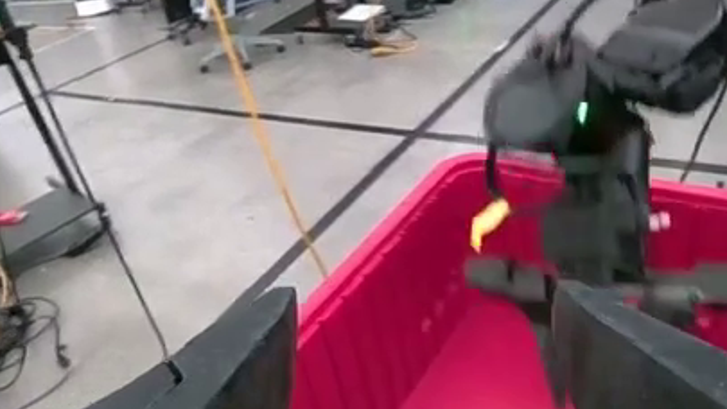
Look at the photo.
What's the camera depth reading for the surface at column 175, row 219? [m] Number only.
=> 2.90
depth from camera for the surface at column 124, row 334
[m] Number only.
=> 2.21
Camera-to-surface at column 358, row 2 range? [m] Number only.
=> 5.22
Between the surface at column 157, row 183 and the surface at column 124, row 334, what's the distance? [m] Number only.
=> 1.24
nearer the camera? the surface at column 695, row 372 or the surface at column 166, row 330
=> surface at column 695, row 372
